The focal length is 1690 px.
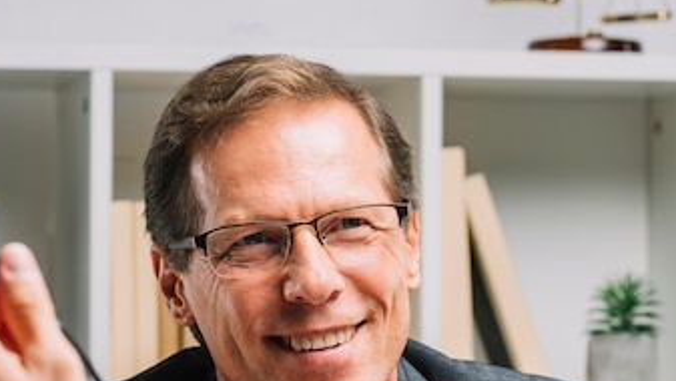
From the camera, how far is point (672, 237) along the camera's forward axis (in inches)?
107

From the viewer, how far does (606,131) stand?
9.29 ft

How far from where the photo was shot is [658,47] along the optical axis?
2842 mm

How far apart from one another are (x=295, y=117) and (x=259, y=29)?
0.86 metres

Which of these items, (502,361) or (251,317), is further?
(502,361)

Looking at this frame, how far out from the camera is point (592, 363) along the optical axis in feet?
8.47

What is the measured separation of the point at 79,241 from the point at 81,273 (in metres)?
0.05

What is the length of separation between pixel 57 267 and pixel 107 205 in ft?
1.07

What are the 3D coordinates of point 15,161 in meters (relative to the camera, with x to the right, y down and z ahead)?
(-0.51, -0.05, 2.65)

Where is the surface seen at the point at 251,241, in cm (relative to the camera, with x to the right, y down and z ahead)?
(-9, 5, 180)

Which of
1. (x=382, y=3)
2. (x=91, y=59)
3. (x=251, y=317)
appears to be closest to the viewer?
(x=251, y=317)

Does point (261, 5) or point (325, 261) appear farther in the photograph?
point (261, 5)

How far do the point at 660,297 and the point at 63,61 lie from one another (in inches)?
41.5

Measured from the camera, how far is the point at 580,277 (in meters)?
2.81

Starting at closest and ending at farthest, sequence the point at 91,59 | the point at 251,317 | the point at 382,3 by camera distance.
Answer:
the point at 251,317, the point at 91,59, the point at 382,3

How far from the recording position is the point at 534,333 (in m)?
2.58

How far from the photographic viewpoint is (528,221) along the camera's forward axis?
2.81 metres

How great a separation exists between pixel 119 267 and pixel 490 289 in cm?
55

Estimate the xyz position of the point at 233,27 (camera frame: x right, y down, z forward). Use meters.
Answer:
(-0.16, -0.26, 2.67)

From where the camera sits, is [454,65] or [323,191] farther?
[454,65]

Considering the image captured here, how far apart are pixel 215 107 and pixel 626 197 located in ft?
3.84

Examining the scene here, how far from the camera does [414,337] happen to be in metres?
2.39

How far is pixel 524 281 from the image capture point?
280cm
